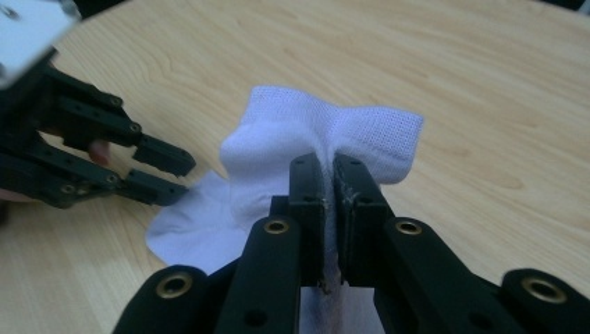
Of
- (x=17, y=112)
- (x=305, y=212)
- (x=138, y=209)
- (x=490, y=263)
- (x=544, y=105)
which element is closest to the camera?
(x=305, y=212)

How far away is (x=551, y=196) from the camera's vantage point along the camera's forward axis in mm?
212

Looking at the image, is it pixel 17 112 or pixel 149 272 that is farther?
pixel 149 272

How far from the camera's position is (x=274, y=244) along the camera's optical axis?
65mm

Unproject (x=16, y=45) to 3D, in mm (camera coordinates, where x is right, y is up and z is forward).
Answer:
(-122, 53, 132)

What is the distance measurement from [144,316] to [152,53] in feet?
1.225

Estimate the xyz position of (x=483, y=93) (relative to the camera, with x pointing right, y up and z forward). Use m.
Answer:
(0.172, 0.066, 0.274)

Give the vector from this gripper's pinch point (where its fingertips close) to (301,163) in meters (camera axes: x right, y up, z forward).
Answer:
(-0.007, 0.008, -0.020)

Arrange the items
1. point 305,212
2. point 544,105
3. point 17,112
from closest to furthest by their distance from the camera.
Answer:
point 305,212, point 17,112, point 544,105

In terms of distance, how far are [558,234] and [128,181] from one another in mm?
279

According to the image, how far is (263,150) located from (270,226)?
3.3cm

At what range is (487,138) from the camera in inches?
9.65

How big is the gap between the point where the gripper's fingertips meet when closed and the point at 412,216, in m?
0.129

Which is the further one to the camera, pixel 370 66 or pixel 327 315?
pixel 370 66

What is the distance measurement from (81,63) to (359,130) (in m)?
0.396

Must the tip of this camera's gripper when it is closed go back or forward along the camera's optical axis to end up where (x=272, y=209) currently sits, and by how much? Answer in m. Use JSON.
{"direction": "back", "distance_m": 0.028}

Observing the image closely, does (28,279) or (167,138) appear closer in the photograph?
(28,279)

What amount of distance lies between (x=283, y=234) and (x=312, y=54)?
29.3cm

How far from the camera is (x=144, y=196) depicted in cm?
19.7

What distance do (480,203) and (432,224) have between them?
0.132 ft

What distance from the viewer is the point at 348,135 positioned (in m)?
0.098

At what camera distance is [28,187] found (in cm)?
16.5

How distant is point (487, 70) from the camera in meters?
0.291

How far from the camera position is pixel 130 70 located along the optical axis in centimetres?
34.1

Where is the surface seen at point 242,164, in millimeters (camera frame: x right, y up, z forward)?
(-18, 1, 105)

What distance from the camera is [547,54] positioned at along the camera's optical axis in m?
0.296

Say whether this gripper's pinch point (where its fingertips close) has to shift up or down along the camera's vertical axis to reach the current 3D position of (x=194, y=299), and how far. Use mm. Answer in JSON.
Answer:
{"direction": "down", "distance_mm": 17}
